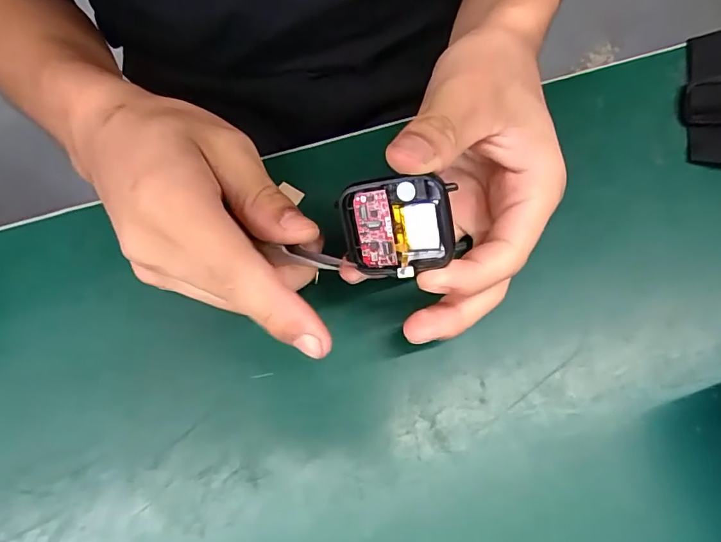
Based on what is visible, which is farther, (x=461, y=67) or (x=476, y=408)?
(x=476, y=408)

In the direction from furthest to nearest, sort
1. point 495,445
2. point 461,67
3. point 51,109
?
1. point 51,109
2. point 495,445
3. point 461,67

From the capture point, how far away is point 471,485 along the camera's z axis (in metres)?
0.222

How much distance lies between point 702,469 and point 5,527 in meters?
0.318

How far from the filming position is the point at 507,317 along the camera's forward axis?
9.84 inches

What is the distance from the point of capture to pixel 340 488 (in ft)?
0.729

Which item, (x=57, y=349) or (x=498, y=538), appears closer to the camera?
(x=498, y=538)

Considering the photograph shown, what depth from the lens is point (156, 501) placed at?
0.720 ft

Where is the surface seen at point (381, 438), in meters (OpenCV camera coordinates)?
(0.010, 0.079, 0.230)

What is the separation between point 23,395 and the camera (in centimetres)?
24.0

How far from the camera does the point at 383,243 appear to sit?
194 millimetres

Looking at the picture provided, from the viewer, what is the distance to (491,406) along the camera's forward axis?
0.233 m

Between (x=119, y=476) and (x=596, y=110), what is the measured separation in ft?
1.062

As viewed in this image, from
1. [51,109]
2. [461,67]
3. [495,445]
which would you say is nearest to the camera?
[461,67]

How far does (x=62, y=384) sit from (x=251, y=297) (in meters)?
0.138

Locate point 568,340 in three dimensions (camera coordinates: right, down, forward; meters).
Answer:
(0.105, 0.035, 0.245)

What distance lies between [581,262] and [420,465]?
0.137 m

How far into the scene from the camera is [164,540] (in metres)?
0.213

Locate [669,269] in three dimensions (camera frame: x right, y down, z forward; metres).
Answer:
(0.166, -0.001, 0.260)

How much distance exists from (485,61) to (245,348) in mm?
173

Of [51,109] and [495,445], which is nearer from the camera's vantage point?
[495,445]

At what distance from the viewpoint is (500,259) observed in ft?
0.645

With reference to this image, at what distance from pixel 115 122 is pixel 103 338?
0.106m
